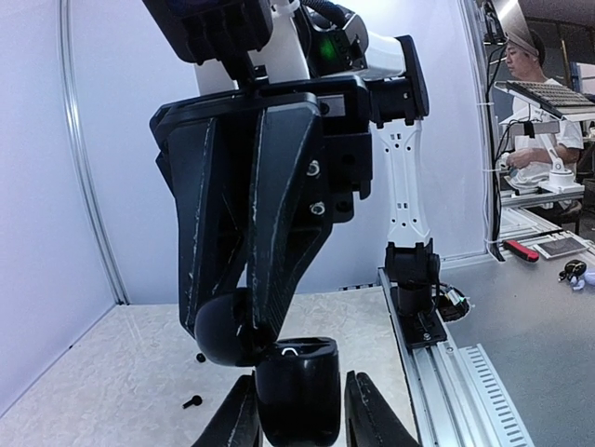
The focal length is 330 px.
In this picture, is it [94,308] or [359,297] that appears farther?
[94,308]

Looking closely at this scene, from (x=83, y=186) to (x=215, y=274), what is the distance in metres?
0.881

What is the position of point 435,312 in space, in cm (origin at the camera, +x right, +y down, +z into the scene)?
(24.4, 15.7, 53.8)

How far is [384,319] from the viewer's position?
1.878ft

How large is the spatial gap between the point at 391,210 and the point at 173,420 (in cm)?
45.5

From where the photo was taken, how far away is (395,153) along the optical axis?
0.463 meters

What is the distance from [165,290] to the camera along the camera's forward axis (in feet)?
2.809

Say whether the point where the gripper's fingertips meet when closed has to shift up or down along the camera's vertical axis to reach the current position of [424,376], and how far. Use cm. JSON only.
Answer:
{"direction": "down", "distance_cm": 16.4}

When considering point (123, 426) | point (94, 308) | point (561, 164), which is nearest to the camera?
point (123, 426)

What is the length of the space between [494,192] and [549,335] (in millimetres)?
378

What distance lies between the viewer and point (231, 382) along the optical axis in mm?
472

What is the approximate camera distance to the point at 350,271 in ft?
2.567

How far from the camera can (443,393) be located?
0.367 m

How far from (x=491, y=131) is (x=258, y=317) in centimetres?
74.1

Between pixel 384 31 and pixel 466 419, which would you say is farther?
pixel 384 31

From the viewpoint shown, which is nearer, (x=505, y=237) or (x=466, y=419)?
(x=466, y=419)

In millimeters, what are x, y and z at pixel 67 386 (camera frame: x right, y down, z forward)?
(-443, 311, 466)

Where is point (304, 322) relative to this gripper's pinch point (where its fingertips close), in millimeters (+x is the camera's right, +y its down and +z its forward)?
(10, 137, 517)

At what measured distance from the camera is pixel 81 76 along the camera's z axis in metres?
0.705

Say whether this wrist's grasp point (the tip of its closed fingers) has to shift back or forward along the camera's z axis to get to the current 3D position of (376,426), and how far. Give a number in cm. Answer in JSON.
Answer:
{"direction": "back", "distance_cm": 3.1}

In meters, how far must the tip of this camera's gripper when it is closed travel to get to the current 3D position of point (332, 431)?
0.017

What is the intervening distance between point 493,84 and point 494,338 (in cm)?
52.7

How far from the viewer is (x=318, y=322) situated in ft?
1.981

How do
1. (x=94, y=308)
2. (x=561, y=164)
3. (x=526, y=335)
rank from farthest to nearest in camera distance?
(x=561, y=164)
(x=94, y=308)
(x=526, y=335)

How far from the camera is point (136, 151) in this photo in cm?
75.2

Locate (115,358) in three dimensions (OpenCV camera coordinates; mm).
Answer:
(-371, 273, 558)

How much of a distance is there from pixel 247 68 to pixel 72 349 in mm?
773
